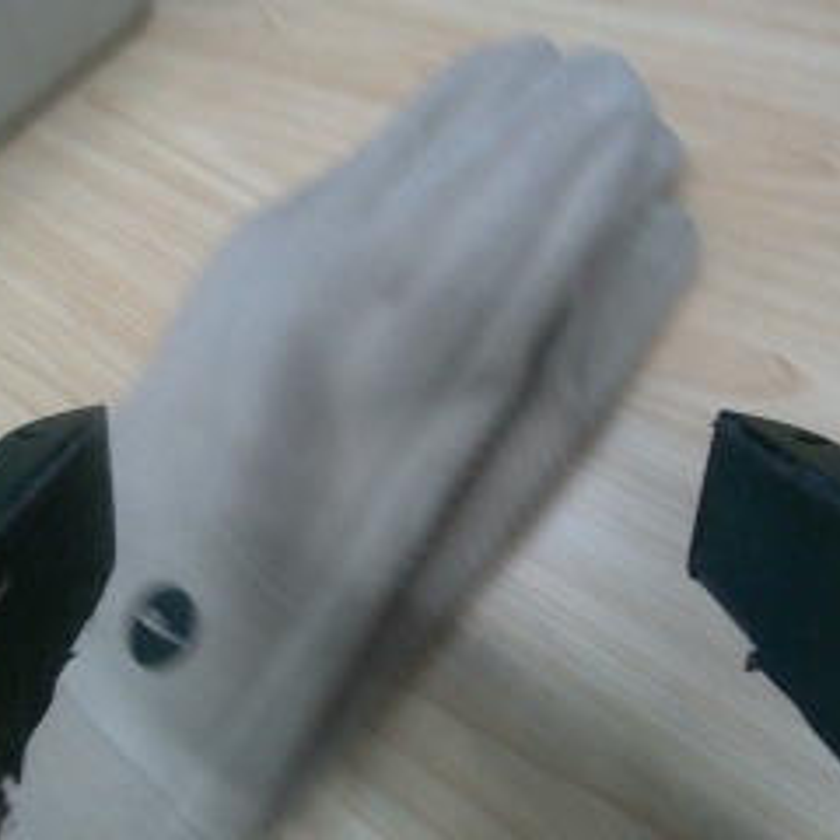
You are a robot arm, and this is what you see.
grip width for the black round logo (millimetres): 14
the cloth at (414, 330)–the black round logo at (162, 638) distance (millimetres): 90
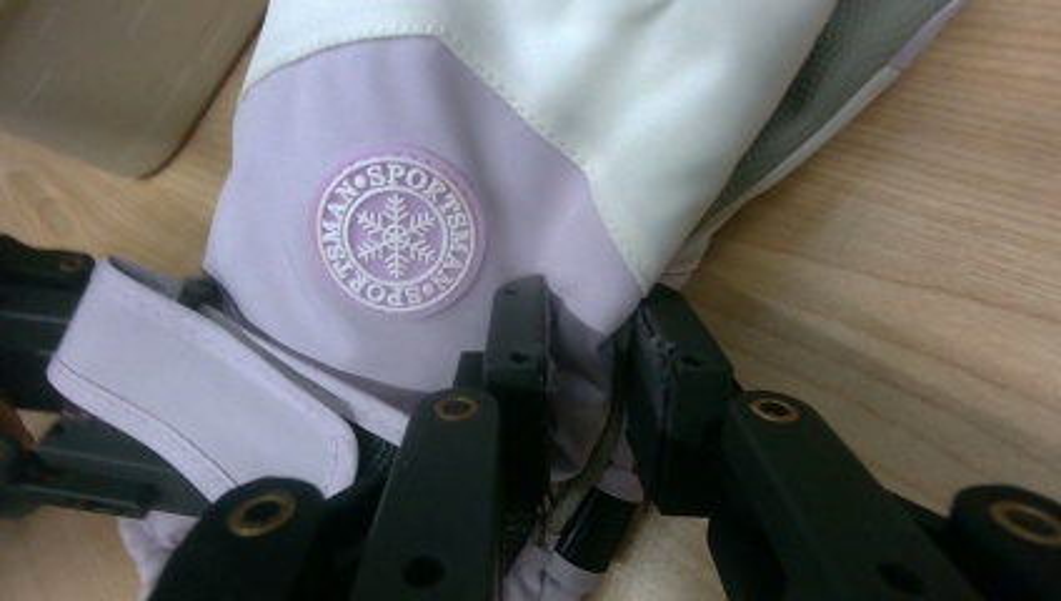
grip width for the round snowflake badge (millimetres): 29
